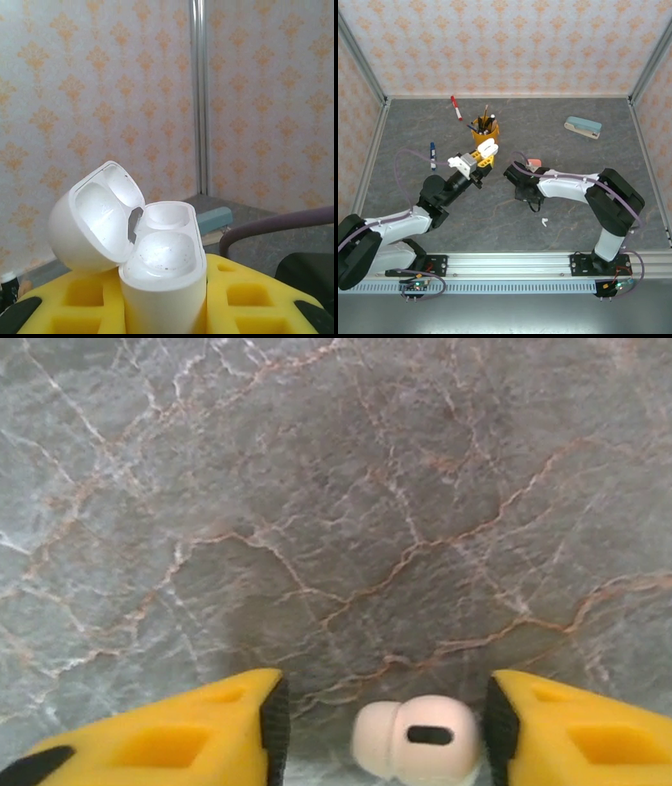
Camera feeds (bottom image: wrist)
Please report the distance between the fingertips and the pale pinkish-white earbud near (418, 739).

1.1cm

